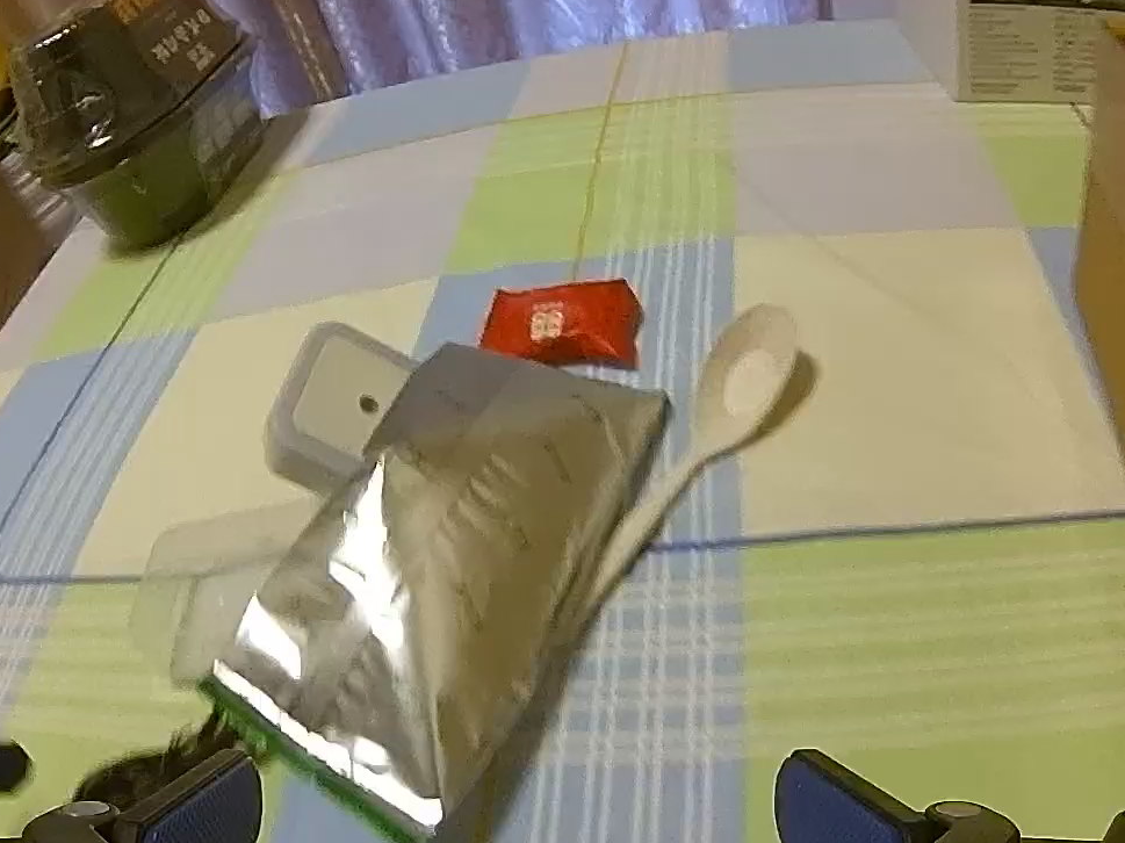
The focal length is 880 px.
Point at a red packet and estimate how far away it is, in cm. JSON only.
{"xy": [565, 321], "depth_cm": 35.0}
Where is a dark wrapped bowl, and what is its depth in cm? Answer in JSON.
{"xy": [135, 107], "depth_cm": 46.3}
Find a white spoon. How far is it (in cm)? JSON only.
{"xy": [728, 396], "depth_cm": 32.1}
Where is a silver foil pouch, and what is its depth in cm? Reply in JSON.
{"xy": [442, 547], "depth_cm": 25.3}
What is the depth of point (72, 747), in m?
0.309
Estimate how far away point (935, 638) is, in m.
0.245
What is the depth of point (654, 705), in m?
0.259
